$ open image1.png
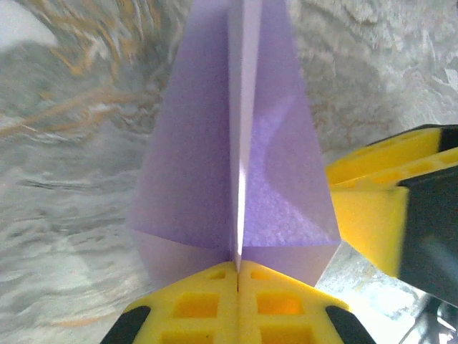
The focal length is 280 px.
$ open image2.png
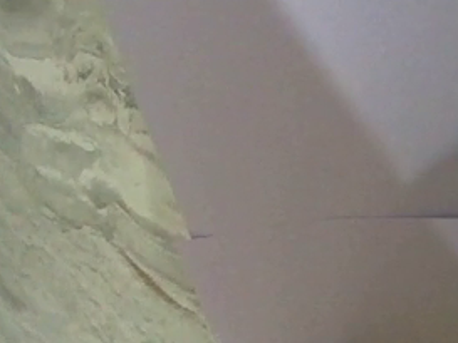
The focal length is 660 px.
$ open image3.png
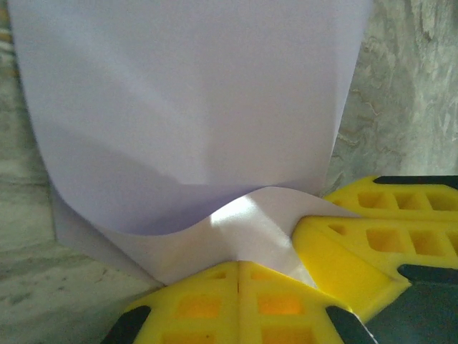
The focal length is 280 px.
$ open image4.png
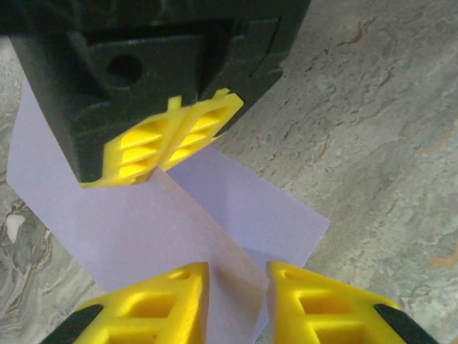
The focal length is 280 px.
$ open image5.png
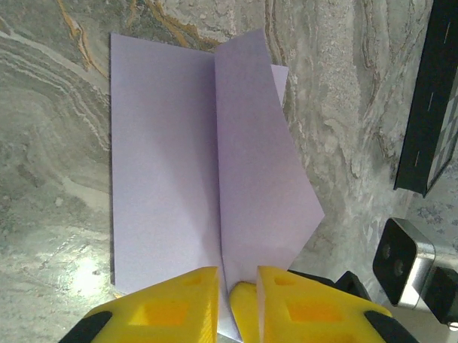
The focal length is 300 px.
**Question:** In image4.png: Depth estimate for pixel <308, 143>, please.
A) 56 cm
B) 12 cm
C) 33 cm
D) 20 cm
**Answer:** B

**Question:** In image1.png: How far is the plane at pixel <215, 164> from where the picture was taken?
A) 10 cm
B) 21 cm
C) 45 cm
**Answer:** A

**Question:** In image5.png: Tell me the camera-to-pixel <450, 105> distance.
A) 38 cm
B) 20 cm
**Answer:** A

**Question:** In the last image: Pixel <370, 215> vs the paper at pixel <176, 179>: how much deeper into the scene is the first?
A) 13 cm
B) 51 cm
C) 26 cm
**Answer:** C

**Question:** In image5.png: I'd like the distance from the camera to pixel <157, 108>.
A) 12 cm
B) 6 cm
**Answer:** A

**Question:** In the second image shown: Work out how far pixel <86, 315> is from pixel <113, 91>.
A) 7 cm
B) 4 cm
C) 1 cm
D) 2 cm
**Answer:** A

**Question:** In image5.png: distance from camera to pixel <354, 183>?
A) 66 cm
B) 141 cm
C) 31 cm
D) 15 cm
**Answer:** C

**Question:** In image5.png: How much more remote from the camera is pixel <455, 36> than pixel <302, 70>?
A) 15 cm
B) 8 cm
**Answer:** A

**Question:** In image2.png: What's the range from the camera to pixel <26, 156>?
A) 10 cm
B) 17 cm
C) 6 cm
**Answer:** B

